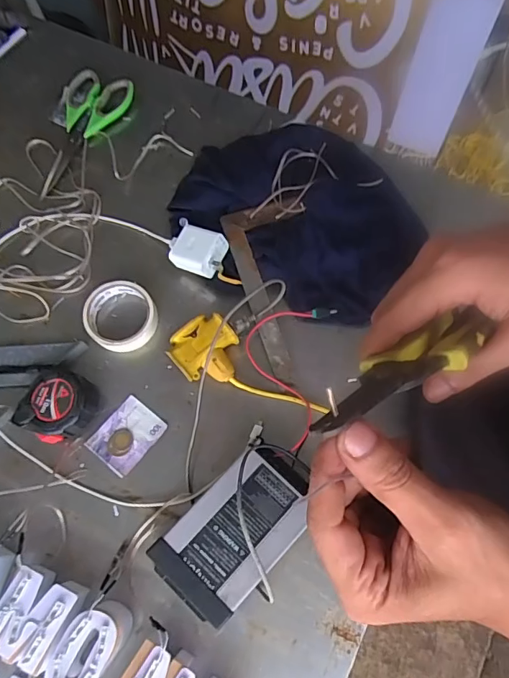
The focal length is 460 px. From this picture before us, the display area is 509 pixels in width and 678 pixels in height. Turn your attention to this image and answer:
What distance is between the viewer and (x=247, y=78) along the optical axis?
1.491 m

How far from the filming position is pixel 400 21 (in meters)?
1.190

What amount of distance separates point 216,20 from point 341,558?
1.598m

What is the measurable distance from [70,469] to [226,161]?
454mm

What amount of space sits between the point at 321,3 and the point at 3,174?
3.090 feet

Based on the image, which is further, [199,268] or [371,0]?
[371,0]

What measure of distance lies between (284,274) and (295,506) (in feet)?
0.952

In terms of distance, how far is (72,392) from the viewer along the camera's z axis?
570 millimetres

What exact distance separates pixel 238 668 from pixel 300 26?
145.9 cm

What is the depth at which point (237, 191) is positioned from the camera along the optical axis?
2.092 ft

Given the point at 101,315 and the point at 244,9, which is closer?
the point at 101,315

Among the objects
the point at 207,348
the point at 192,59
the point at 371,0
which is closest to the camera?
the point at 207,348

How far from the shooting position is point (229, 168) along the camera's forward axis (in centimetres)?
65.6

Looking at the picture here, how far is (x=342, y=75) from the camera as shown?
1354 mm

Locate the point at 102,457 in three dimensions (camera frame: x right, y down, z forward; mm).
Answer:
(-187, 149, 571)

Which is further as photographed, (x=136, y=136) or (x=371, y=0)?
(x=371, y=0)

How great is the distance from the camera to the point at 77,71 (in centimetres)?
78.8

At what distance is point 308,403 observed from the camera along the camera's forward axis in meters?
0.564

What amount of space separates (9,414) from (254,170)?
1.454ft

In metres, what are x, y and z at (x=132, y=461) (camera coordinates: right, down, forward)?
(-0.149, 0.153, 0.568)

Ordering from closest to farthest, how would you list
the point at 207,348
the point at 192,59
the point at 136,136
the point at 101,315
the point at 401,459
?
the point at 401,459, the point at 207,348, the point at 101,315, the point at 136,136, the point at 192,59

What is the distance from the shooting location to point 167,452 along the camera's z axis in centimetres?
56.7

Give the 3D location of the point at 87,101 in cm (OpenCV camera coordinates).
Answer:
(-25.3, -35.9, 76.0)
